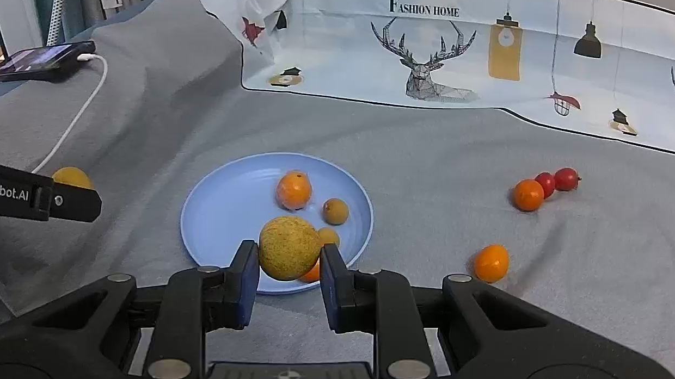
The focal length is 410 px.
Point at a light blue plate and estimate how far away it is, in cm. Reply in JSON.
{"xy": [229, 206], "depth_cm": 44.1}
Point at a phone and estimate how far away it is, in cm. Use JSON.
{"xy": [54, 64], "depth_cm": 38.3}
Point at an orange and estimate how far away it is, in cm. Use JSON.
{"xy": [492, 263], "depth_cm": 34.1}
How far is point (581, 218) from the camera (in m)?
0.390
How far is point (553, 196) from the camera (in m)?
0.425
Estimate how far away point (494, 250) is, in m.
0.349
